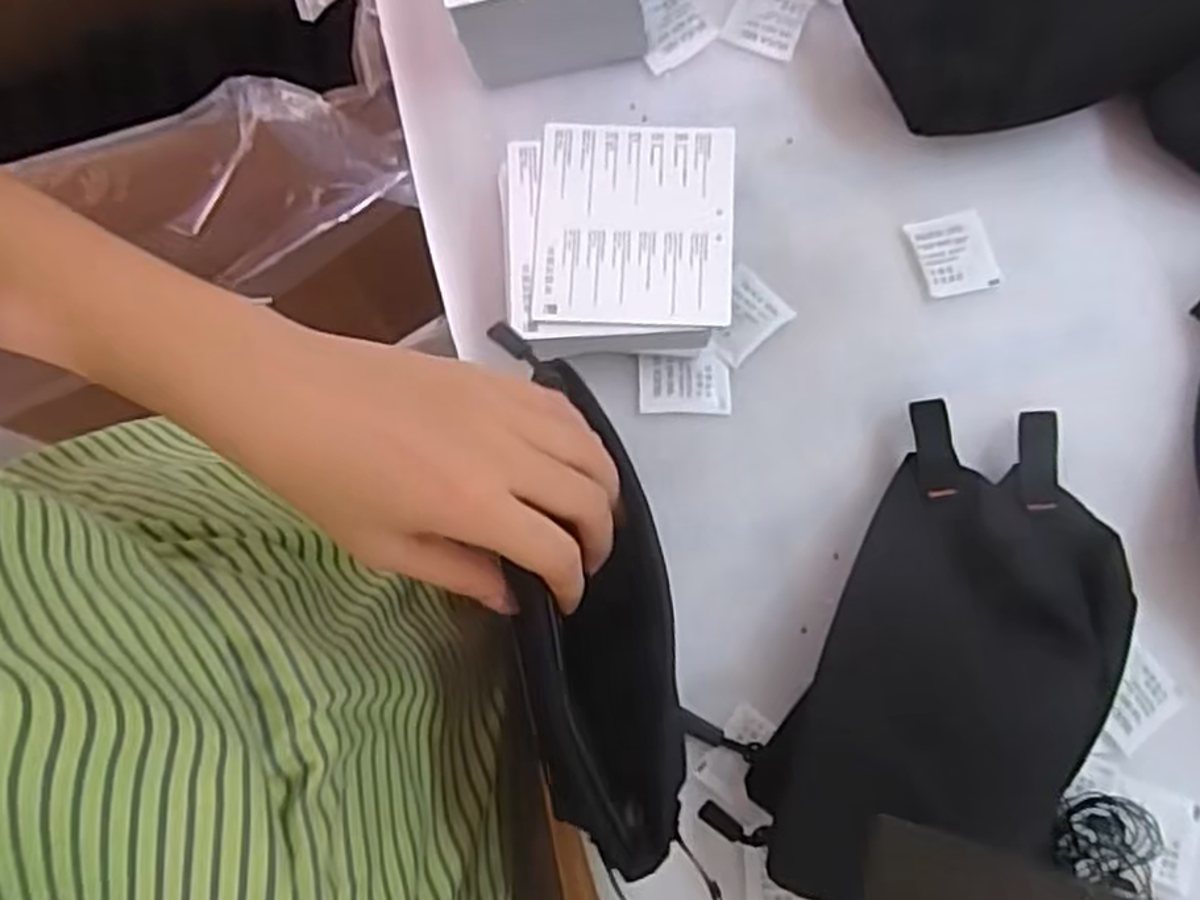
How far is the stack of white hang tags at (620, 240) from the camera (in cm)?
42.7
